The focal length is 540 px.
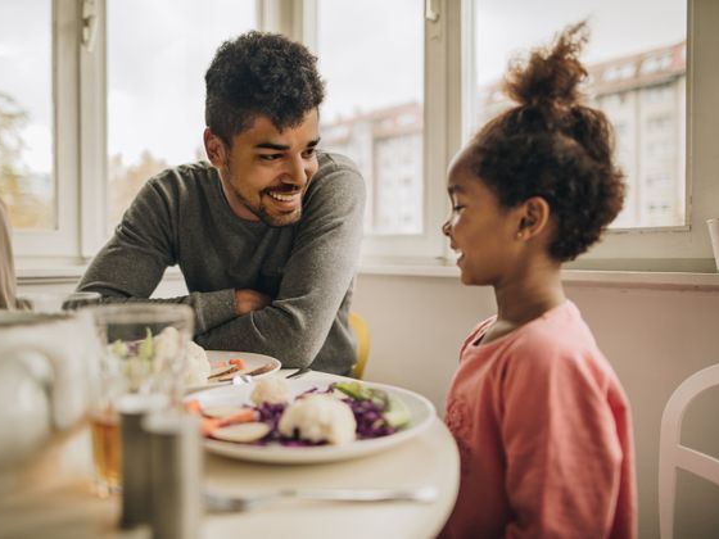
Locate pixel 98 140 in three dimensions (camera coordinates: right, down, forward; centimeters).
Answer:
(-113, -56, 230)

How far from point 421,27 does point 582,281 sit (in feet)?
4.47

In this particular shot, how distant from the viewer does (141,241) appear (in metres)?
1.68

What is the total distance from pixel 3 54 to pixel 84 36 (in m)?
0.32

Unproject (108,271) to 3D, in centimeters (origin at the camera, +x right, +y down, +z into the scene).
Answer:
(-75, 1, 160)

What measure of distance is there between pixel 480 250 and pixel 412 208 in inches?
56.4

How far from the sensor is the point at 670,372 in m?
1.44

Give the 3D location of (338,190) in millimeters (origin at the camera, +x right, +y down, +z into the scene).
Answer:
(-66, -246, 1681)

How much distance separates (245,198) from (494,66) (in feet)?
3.67

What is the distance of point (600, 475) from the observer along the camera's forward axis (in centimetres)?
76

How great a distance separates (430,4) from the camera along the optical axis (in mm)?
2171

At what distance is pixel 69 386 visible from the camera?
1.63ft

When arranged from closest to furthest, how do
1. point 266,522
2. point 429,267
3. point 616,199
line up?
point 266,522
point 616,199
point 429,267

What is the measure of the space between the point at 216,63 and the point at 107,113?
3.05 feet

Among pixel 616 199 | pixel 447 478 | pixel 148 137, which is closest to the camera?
pixel 447 478

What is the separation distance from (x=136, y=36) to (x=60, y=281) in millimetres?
1181

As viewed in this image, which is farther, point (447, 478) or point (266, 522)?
point (447, 478)

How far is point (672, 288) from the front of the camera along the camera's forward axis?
1.43 meters

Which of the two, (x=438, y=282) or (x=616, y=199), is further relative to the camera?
(x=438, y=282)

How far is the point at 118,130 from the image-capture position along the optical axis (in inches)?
94.5

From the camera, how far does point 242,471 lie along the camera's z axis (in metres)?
0.60

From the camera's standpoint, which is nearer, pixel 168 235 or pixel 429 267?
pixel 168 235

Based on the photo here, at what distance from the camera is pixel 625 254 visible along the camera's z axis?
163 centimetres
